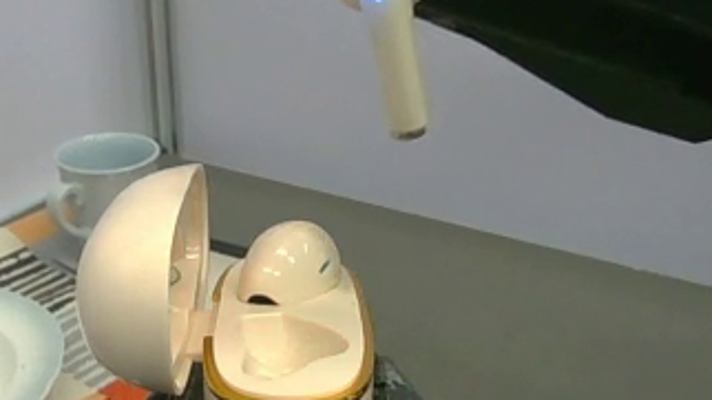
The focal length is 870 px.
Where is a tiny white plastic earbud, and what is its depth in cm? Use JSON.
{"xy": [295, 257], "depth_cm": 12.8}
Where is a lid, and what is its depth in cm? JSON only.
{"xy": [142, 279], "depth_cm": 10.3}
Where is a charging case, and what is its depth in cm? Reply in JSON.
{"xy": [288, 367], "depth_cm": 11.0}
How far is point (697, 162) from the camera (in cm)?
73.4
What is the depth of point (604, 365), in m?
0.610
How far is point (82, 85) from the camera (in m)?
0.902
